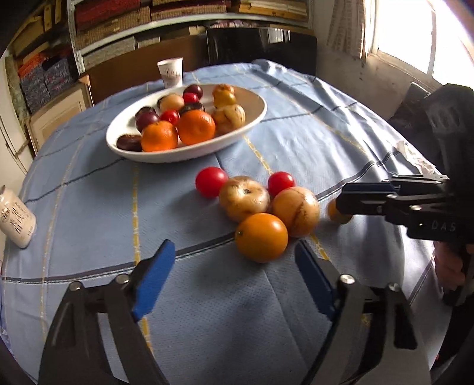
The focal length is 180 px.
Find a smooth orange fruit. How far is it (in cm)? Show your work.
Position in the image: (262, 235)
Edge pixels: (242, 221), (282, 253)
Size in pixels = √((282 - 242)² + (253 - 221)²) = 51 px
Physical size ≈ 3.6 cm
Distance from the camera = focal length × physical size / size in pixels = 180 × 3.6 / 51 = 12.7 cm
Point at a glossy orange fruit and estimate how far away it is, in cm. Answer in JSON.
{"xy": [196, 126], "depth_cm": 19.5}
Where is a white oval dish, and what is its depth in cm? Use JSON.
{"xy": [254, 106], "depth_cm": 27.0}
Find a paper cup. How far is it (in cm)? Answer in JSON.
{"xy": [170, 68], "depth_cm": 38.3}
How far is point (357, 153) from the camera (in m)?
0.221
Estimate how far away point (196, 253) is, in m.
0.148
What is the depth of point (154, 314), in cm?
11.1
